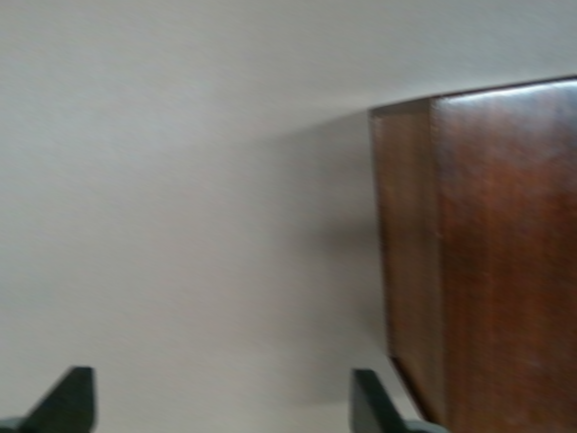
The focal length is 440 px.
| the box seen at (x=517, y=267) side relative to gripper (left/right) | right |
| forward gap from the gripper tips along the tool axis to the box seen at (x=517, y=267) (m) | 0.203 |
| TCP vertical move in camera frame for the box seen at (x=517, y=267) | up |
